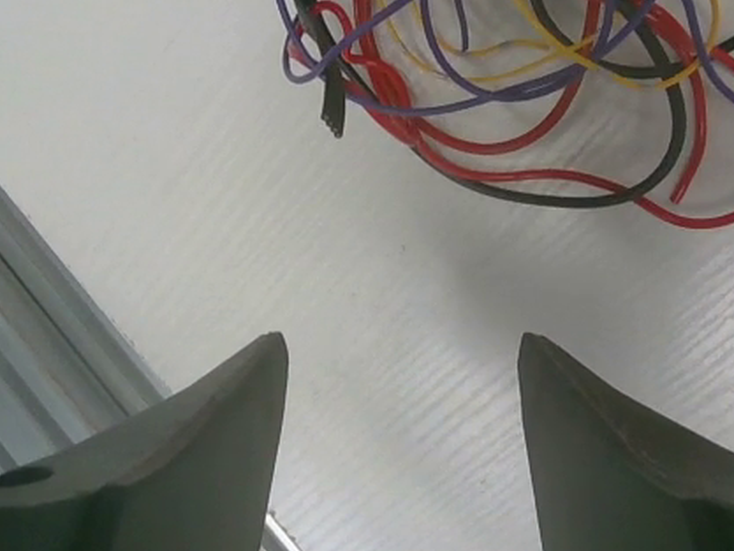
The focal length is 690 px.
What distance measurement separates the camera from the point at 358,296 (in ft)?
0.740

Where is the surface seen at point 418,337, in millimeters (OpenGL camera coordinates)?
(17, -20, -219)

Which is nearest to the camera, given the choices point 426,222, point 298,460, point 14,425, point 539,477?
point 539,477

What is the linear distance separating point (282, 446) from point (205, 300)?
5.8 cm

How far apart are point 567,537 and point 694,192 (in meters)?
0.120

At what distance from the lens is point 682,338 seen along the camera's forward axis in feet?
0.628

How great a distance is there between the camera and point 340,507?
23.6 centimetres

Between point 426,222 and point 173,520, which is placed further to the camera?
point 426,222

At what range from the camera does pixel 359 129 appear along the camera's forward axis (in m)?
0.220

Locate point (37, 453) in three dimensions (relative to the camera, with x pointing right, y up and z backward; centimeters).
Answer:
(-13.2, -7.2, -28.1)

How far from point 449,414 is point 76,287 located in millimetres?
150

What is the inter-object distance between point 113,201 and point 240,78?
0.222 ft

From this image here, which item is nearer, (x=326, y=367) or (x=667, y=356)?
(x=667, y=356)

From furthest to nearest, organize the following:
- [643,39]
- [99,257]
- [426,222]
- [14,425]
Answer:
1. [14,425]
2. [99,257]
3. [426,222]
4. [643,39]

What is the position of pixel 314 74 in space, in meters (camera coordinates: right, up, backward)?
(-0.017, 0.064, -0.220)

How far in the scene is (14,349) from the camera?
280mm

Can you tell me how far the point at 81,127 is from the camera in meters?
0.257

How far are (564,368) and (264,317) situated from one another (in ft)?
0.452

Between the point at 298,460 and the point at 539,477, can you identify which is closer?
the point at 539,477

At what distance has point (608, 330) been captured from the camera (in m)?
0.199

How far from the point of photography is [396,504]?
22.8 centimetres

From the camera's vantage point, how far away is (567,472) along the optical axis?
0.105 meters

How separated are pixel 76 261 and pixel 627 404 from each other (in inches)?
8.75
